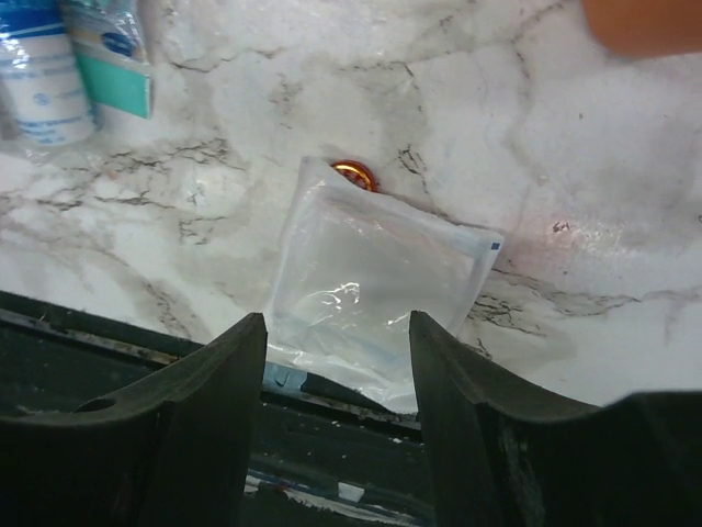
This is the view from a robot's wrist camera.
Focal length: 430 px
[request] With the gripper not moving, is it right or left that the white bottle at (47, 101) must go in the image to align with it?
[reply] right
[request] Someone wants to drag the white bottle at (47, 101) to the brown bottle at (637, 27). Do they drag it right or left in the picture?
[reply] right
[request] Answer farther or closer: relative to the camera, which way must the brown bottle at (637, 27) move to reach the white bottle at (47, 101)?
[reply] farther
